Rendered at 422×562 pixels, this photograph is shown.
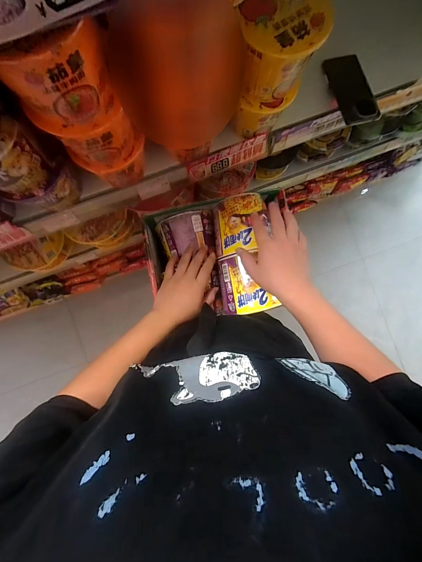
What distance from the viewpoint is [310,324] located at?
1.230ft

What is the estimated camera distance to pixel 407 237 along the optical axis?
1.461m

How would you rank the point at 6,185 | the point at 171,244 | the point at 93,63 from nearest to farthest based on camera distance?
the point at 93,63, the point at 6,185, the point at 171,244

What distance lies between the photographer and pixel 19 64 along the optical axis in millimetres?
223

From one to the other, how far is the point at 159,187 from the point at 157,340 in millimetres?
333

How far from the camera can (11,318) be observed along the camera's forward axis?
117.6cm

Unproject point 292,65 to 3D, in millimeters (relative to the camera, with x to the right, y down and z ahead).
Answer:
(114, -303, 356)

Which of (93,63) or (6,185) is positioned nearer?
(93,63)

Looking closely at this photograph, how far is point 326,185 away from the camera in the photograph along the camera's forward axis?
3.748ft

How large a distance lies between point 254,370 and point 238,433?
69 mm

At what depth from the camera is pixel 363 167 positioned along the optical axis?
3.580 feet

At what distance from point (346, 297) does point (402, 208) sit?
614 millimetres

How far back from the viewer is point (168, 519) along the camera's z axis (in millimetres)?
162

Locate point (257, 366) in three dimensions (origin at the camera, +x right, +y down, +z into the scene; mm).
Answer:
(51, 92, 274)

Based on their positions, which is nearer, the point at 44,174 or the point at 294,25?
the point at 294,25

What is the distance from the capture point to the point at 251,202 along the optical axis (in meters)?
0.487

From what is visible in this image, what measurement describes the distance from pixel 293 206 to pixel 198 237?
30.05 inches

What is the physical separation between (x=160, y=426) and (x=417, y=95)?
827mm

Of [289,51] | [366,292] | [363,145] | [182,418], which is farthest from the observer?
[366,292]

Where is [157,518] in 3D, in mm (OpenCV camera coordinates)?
(-34, 151, 161)

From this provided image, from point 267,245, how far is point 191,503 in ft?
1.076

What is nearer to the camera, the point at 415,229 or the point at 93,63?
the point at 93,63

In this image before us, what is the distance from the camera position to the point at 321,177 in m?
1.120
